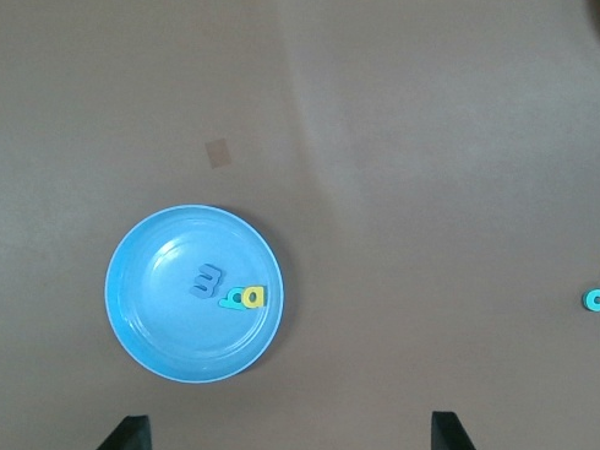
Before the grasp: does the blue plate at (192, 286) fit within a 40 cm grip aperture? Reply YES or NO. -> YES
